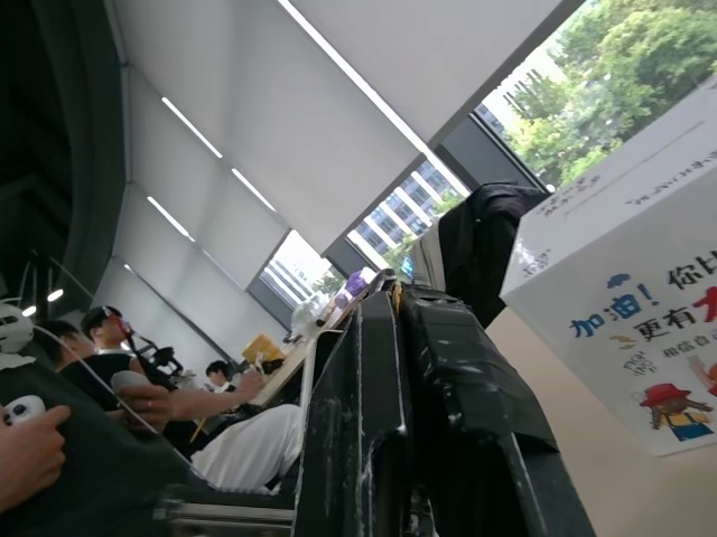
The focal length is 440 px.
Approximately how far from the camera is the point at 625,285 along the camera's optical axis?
0.215m

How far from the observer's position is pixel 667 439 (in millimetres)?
240

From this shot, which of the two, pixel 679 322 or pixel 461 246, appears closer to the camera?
pixel 679 322

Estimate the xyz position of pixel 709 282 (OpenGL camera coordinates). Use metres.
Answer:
(0.161, -0.006, -0.196)

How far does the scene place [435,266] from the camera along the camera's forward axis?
1067 mm

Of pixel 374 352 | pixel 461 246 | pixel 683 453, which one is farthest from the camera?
pixel 461 246

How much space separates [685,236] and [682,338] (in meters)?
0.053

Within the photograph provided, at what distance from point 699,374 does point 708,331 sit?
25mm

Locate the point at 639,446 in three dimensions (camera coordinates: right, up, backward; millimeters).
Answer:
(179, -112, -272)

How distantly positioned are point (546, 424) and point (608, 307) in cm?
19.5

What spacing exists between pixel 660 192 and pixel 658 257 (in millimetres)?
30

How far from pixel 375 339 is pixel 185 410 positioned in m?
1.008

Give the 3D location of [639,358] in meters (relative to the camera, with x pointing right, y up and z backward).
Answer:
(0.149, -0.047, -0.227)

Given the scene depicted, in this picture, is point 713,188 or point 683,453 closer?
point 713,188

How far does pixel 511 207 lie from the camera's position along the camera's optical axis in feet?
3.081

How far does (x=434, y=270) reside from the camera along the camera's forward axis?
3.500 feet

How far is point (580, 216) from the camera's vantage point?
250 mm

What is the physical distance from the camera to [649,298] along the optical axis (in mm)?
212

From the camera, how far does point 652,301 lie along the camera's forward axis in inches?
8.34

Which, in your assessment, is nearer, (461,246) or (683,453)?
(683,453)

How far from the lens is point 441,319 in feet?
0.239

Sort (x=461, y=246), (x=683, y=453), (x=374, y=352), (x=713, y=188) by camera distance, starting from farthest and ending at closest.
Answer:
(x=461, y=246)
(x=683, y=453)
(x=713, y=188)
(x=374, y=352)
